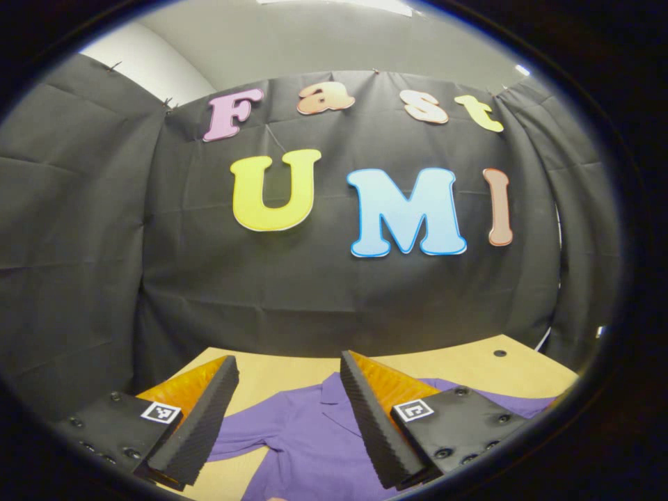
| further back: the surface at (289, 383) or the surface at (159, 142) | the surface at (159, 142) |
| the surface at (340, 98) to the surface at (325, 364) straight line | 127.3cm |
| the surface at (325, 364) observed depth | 65.2cm |
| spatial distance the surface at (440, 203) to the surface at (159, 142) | 147.3cm |
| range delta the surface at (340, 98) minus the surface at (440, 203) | 11.1cm |
